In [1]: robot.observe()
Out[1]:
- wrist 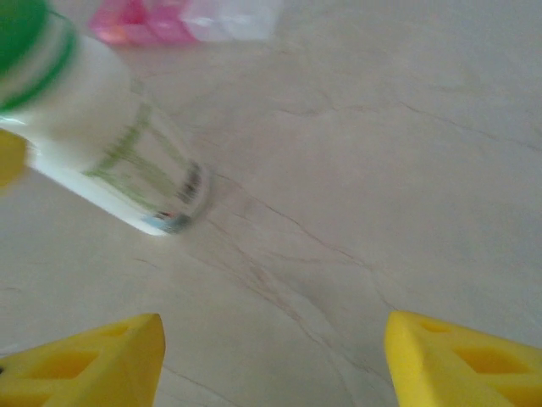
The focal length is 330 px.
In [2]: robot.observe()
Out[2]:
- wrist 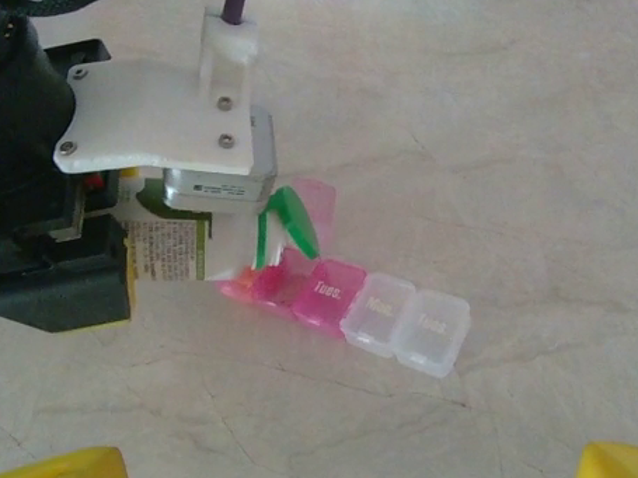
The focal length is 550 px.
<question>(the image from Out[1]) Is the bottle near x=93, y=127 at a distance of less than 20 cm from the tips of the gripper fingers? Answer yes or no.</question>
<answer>yes</answer>
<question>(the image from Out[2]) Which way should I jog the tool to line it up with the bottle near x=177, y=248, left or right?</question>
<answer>Hmm, left.</answer>
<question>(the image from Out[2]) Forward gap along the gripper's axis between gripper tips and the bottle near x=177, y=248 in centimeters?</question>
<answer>Estimated 15.8 cm.</answer>
